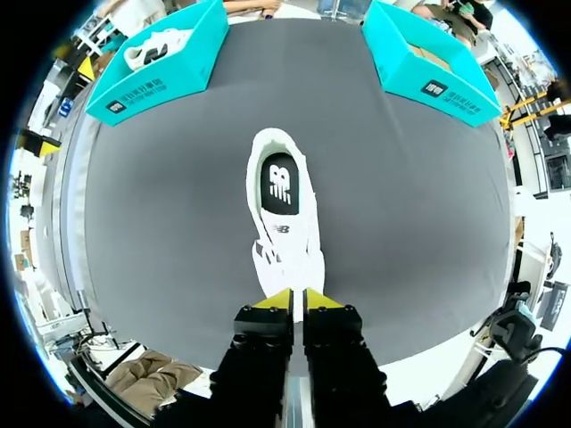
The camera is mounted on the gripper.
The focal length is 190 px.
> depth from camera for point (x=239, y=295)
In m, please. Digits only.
0.313
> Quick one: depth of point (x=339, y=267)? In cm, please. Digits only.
32.1
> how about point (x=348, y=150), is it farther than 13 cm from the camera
Yes
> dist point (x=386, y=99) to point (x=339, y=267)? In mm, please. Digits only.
377
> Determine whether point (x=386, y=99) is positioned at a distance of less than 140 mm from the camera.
No
